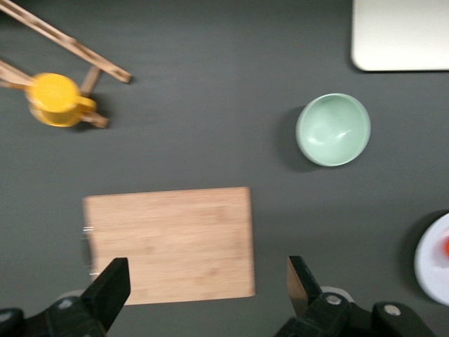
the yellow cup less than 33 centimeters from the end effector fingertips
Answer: Nope.
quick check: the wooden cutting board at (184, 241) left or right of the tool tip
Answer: Left.
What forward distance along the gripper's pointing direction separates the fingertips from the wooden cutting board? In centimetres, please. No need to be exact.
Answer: 40 centimeters.
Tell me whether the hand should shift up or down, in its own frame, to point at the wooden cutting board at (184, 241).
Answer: Down.
